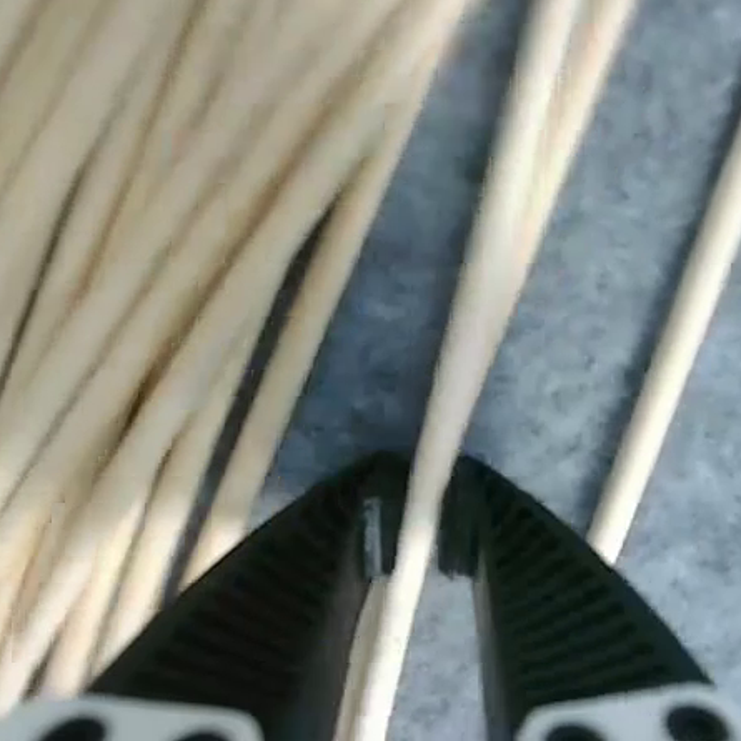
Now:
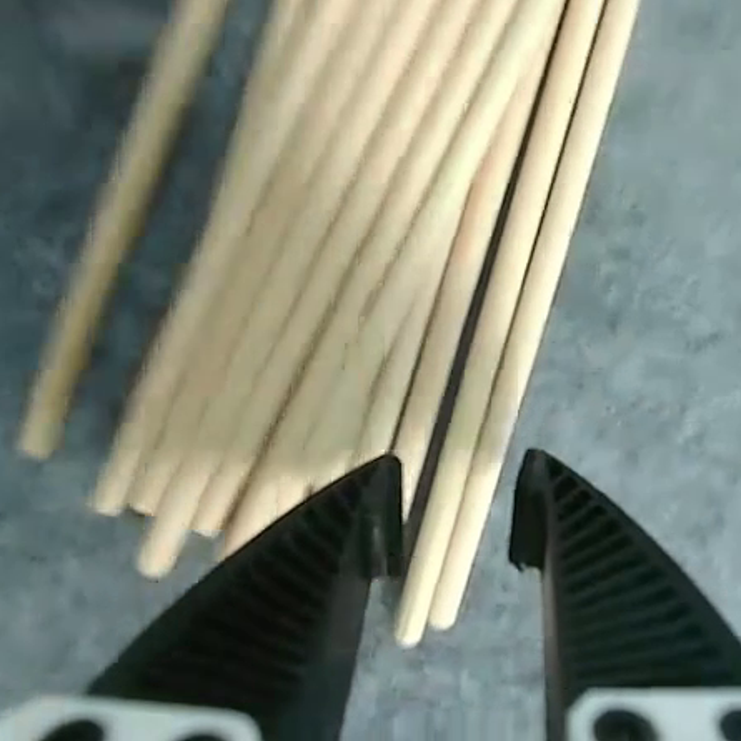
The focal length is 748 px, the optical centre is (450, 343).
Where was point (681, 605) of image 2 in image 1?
on the gripper
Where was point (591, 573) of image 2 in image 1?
on the gripper
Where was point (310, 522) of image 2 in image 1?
on the gripper
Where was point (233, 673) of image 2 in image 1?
on the gripper
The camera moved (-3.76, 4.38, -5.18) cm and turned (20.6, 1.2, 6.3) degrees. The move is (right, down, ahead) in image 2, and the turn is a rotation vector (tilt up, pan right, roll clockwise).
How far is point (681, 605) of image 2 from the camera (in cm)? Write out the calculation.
In image 1: it moves with the camera, so can't triangulate
Depth ≈ 9.2 cm
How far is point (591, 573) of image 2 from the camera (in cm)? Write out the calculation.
In image 1: it moves with the camera, so can't triangulate
Depth ≈ 9.9 cm
